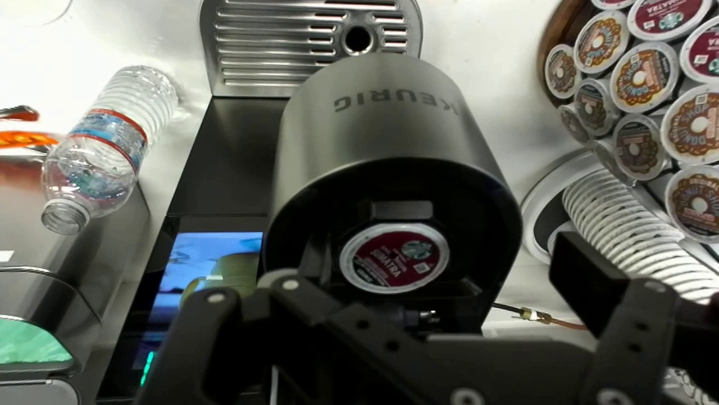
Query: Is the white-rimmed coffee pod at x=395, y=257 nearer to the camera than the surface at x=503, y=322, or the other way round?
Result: The white-rimmed coffee pod at x=395, y=257.
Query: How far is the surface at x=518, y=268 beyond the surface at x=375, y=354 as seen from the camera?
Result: ~23.4 in.
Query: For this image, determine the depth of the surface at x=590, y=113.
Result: ~14.2 in.
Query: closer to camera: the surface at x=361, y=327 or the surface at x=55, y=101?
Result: The surface at x=361, y=327.
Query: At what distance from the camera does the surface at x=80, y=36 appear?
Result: ~15.2 in.
